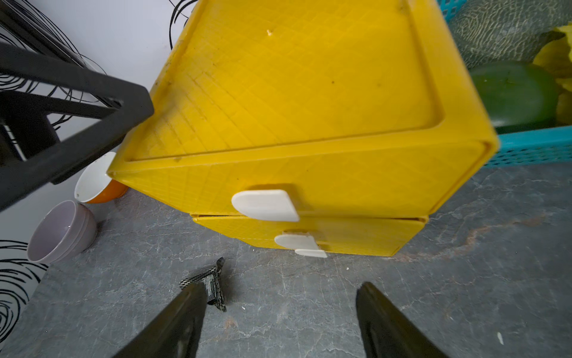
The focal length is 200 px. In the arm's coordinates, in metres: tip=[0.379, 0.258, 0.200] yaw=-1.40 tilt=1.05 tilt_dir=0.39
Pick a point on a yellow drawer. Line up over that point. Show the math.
Yellow drawer: pixel (374, 236)
Going straight down, the gripper lands at: (333, 302)
Offset right in the picture ≈ 0.052 m
Offset up in the picture ≈ 0.042 m
Picture right, in the arm's axes = (cos(yaw), sin(yaw)) = (cos(-1.40), sin(-1.40)) = (0.170, -0.985)
Picture up, in the arm's axes = (-sin(yaw), cos(yaw)) = (0.985, 0.170)
Move = offset right × picture right + offset up × picture up = 0.052 × (0.170, -0.985) + 0.042 × (0.985, 0.170) = (0.050, -0.044) m
Goal = tip + move = (0.379, 0.258) + (0.050, -0.044) = (0.429, 0.214) m
Length of the move = √(0.050² + (-0.044)²) = 0.067 m
Lined up to begin with (within 0.02 m)? 0.067 ≥ 0.02, so no
